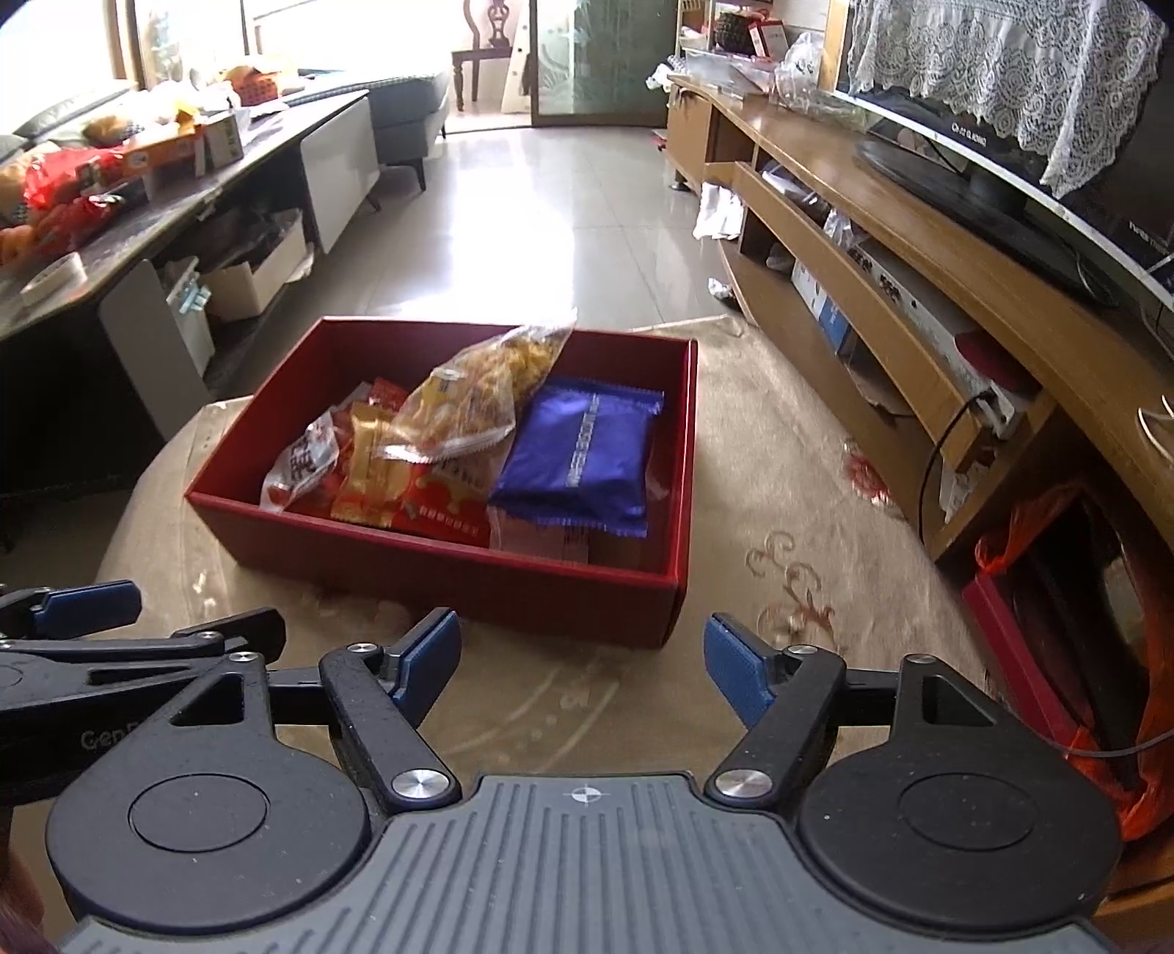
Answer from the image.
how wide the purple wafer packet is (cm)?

6.6

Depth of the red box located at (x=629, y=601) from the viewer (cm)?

23.5

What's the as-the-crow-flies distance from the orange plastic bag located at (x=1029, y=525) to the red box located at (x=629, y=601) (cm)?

37.2

